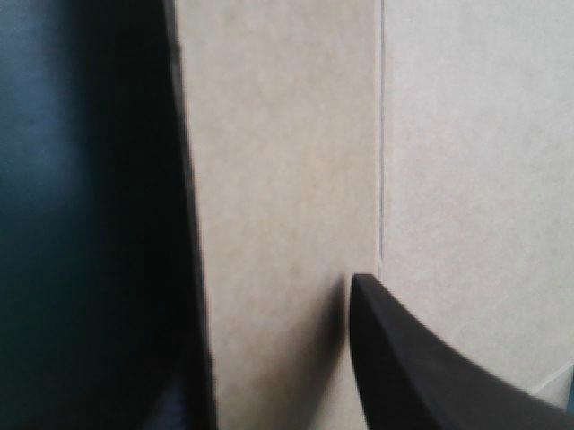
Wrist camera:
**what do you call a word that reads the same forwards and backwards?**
a palindrome

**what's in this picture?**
it's a blurry close-up of a plain tan, cardboard-like surface with a dark gripper tip in front of it and a dark teal area on the left.

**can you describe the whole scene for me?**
a plain tan surface that looks like cardboard fills the middle and right of the view, with a thin line or seam running down it and a paler section on the right. the left side is a dark, shadowy teal area, and a black gripper tip pokes in from the bottom, casting a soft shadow on the tan surface. everything is very close up and a bit out of focus.

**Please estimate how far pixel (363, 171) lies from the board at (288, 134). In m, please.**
0.046

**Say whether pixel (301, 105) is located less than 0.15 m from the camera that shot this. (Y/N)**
Y

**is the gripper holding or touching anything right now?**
its dark tip is right up against the tan cardboard-like surface, but it's hard to tell if it's actually touching or gripping it.

